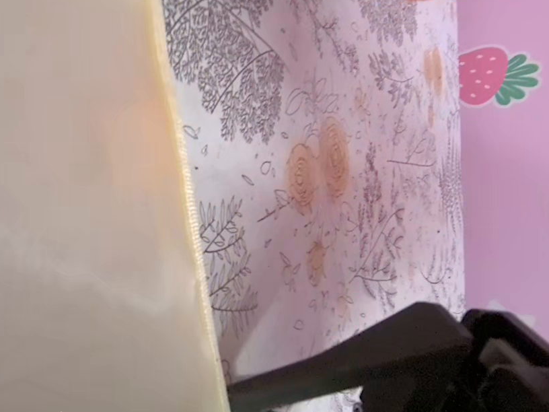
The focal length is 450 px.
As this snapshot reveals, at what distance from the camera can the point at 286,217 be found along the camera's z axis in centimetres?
19.6

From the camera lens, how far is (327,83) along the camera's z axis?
0.788ft

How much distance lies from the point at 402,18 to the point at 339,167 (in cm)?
16.8

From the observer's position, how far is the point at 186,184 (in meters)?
0.14

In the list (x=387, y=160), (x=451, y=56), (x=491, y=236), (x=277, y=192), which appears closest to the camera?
(x=277, y=192)

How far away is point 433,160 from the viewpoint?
44.1 cm

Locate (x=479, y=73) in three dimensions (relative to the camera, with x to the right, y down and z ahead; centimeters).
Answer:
(22.1, -14.2, 61.8)

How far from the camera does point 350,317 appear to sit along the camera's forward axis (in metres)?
0.26

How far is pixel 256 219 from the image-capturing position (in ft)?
0.57

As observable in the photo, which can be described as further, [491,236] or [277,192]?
[491,236]

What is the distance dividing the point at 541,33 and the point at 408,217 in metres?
0.35

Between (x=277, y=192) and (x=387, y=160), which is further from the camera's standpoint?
(x=387, y=160)

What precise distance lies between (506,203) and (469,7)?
8.66 inches

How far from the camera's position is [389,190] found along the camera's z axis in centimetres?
32.3

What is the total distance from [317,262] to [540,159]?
450 mm

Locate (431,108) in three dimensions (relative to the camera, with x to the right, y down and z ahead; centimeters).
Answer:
(12.3, -7.6, 44.1)

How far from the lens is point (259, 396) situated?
14.6 cm

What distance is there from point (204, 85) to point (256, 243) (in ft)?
0.19

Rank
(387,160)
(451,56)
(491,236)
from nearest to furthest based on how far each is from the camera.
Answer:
(387,160) < (451,56) < (491,236)

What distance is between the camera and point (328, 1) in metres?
0.25

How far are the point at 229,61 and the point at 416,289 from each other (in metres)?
0.27

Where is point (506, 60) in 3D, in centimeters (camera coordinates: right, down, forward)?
(24.4, -15.1, 60.9)
